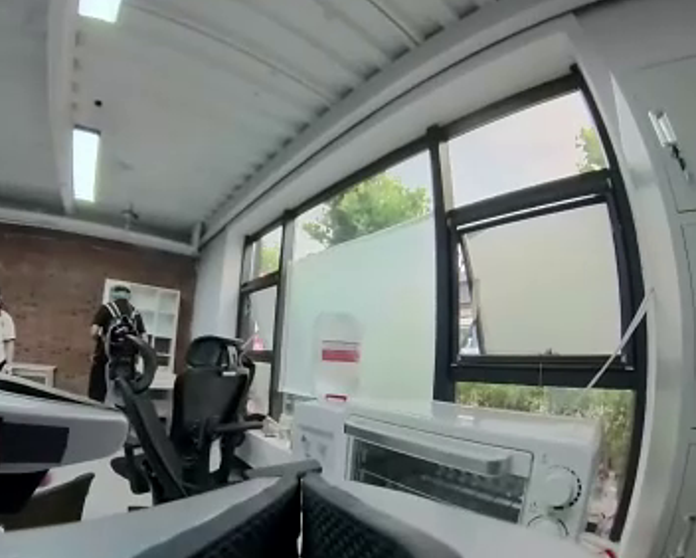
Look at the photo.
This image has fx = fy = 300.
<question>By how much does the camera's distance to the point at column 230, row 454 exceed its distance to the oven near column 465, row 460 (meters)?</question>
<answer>0.83 m farther.</answer>
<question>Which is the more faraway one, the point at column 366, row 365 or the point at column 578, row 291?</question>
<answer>That would be the point at column 366, row 365.</answer>
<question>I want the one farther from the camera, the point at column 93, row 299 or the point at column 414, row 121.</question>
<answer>The more distant is the point at column 93, row 299.</answer>
